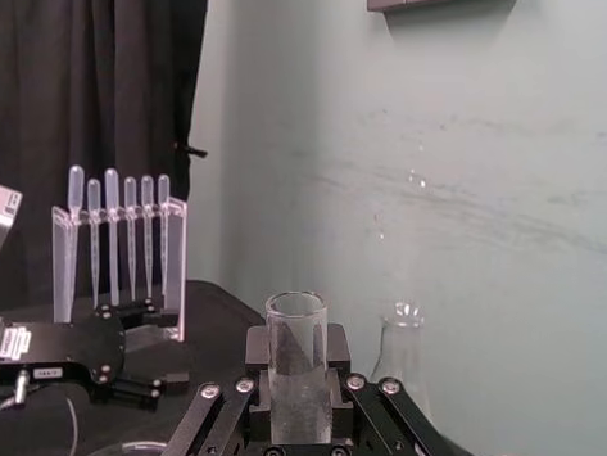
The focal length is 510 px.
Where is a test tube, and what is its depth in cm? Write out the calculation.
Pixel: (295, 400)
Opposite edges: (269, 369), (326, 366)
Size in the image = sqrt((326 - 269)^2 + (369 - 366)^2) = 57 px
Real size: about 1.6 cm
Distance = focal length * real size / size in the image = 510 * 1.6 / 57 = 14.3 cm
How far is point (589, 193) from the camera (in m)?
0.632
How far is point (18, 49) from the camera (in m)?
1.140
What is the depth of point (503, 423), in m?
0.747
